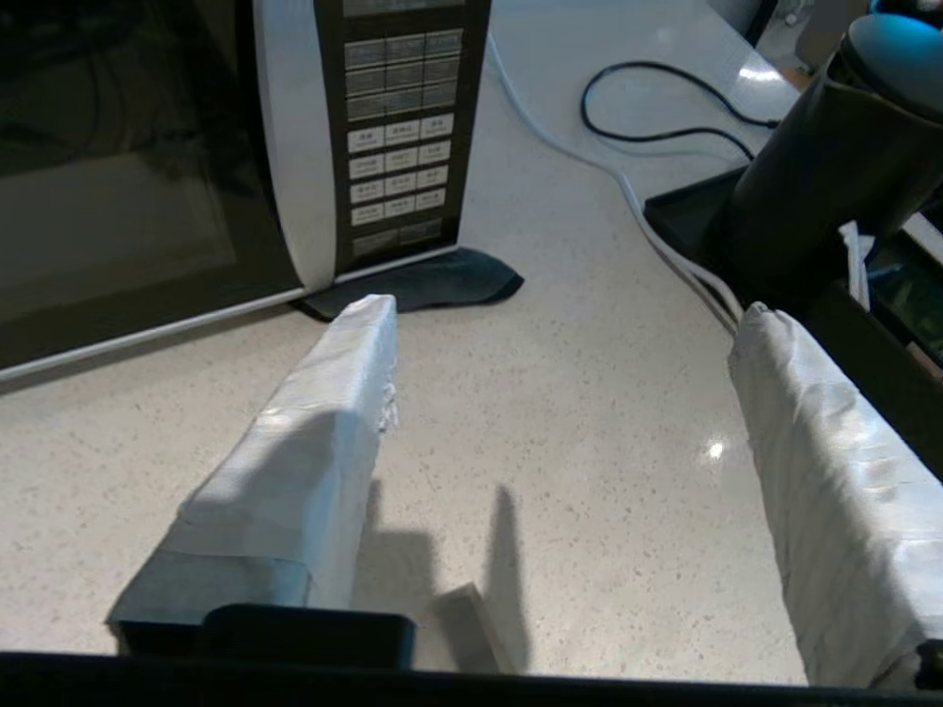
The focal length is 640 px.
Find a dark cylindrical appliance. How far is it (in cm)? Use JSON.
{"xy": [901, 104], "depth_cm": 38.9}
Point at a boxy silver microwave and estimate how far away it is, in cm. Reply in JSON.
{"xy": [163, 160], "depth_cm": 31.2}
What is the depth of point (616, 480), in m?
0.435
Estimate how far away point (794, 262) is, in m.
0.501
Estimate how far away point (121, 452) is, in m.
0.410
